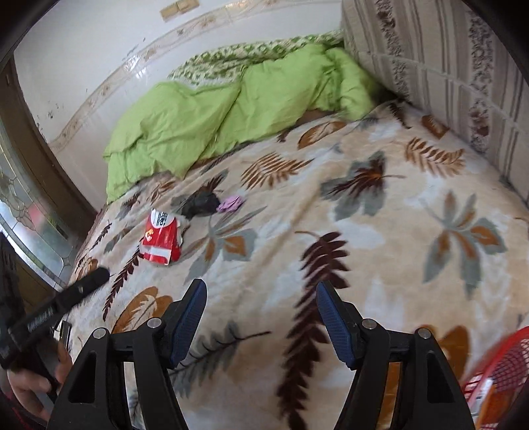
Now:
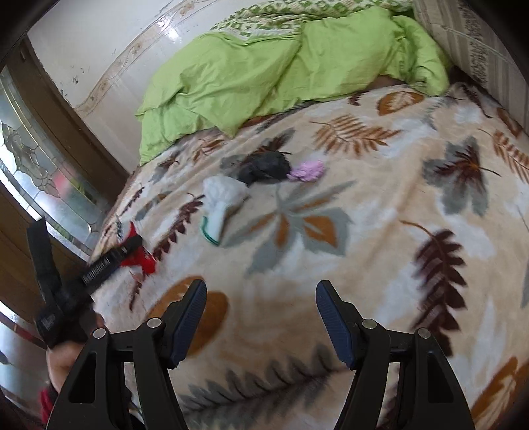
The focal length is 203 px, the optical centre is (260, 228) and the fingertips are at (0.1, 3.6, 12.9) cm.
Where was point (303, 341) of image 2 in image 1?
[219, 320]
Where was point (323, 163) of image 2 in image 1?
[242, 196]
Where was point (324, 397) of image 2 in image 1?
[236, 359]
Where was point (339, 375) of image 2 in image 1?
[245, 342]
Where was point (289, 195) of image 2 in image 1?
[217, 223]
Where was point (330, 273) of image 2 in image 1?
[238, 273]
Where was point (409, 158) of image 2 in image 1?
[308, 182]
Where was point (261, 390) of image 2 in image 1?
[194, 358]
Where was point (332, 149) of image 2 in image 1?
[253, 184]
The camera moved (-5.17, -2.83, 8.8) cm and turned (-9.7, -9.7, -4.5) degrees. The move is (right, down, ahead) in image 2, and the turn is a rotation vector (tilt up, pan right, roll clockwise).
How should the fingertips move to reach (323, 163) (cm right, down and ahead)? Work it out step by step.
In image 1: (242, 196)
Lens distortion: too large to triangulate
Depth by eye ~ 27.2 cm
Right of the camera ~ 9.0 cm
Down from the camera ~ -9.4 cm
Offset = (right, down, depth) - fingertips = (9.0, -9.4, 27.2) - (0.1, 3.6, 12.9) = (8.9, -13.0, 14.3) cm
Between the fingers? no
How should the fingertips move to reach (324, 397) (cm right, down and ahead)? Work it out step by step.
In image 1: (236, 359)
Lens distortion: too large to triangulate
Depth by eye ~ 11.1 cm
Right of the camera ~ 4.9 cm
Down from the camera ~ 13.1 cm
Offset = (right, down, depth) - fingertips = (4.9, 13.1, 11.1) - (0.1, 3.6, 12.9) = (4.8, 9.5, -1.8) cm
Between the fingers? no
